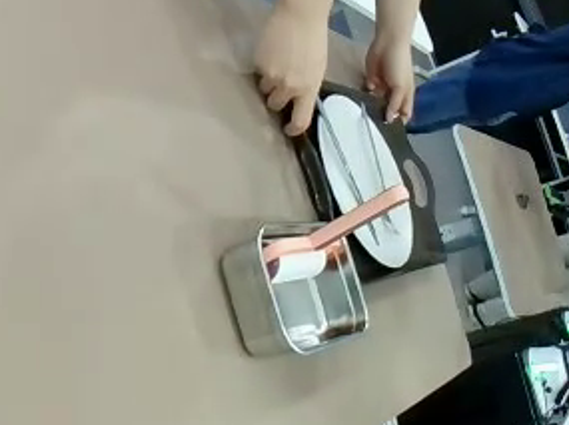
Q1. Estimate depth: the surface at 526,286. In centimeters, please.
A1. roughly 221.4 centimeters

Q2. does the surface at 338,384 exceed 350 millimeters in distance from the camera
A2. yep

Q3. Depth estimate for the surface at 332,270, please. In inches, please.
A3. roughly 31.8 inches

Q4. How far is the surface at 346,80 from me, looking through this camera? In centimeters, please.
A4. roughly 113.8 centimeters

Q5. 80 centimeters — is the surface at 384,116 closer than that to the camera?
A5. nope

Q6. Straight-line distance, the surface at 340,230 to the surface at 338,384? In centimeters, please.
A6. roughly 20.1 centimeters

